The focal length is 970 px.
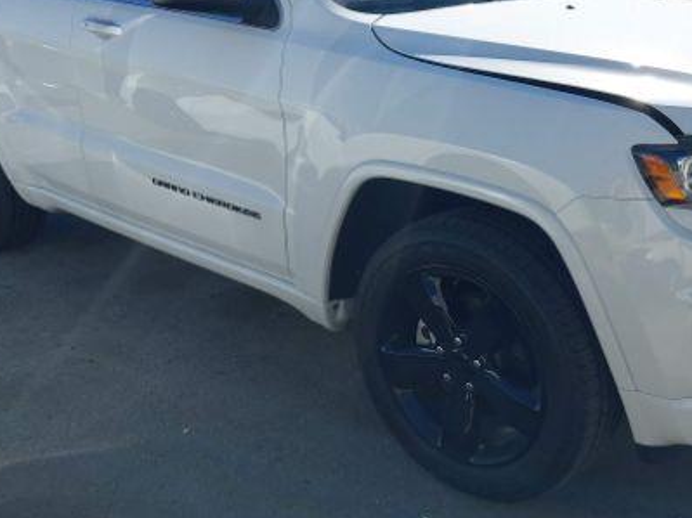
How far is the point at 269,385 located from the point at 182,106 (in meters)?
1.11

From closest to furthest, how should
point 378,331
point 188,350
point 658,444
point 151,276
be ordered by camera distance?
point 658,444, point 378,331, point 188,350, point 151,276

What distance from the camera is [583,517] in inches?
114

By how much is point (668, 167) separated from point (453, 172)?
0.59m

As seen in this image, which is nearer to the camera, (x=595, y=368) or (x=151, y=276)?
(x=595, y=368)

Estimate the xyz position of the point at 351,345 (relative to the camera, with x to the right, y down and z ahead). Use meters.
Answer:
(0.02, 0.36, 4.07)

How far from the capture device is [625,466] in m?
3.13

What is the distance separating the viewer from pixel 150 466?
3.25 m

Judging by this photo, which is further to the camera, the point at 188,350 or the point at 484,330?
the point at 188,350

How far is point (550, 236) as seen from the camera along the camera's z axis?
96.2 inches

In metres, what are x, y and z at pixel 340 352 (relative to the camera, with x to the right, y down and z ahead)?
(-0.02, 0.38, 4.00)

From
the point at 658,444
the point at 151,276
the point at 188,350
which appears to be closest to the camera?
the point at 658,444

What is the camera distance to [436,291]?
9.37ft

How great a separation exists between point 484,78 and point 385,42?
0.40 metres

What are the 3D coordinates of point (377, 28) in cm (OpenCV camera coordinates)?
(9, -69, 287)

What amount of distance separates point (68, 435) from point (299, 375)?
87 centimetres

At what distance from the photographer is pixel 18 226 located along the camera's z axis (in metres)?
5.13

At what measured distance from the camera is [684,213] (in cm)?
226

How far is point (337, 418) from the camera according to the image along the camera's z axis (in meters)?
3.50

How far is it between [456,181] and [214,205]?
1.14 meters

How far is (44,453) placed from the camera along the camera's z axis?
3.35 metres

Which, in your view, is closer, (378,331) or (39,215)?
(378,331)

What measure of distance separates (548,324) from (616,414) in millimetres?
368
